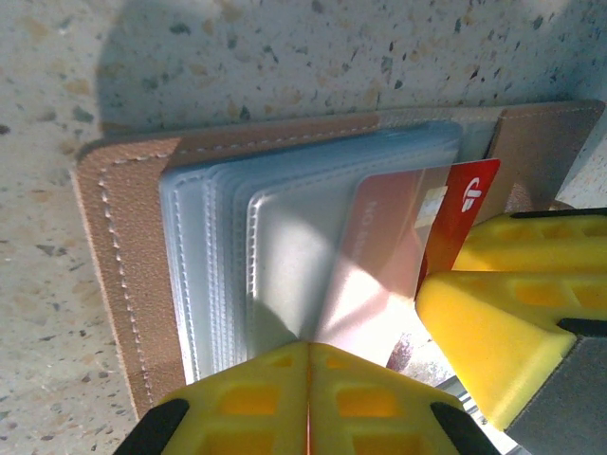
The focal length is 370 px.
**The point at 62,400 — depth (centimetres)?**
8.0 centimetres.

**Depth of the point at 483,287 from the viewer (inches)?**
3.8 inches.

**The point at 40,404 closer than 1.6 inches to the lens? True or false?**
False.

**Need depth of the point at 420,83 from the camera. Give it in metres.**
0.086 metres.

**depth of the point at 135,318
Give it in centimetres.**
7.3 centimetres.

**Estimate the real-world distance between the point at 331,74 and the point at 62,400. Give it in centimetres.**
9.0 centimetres.

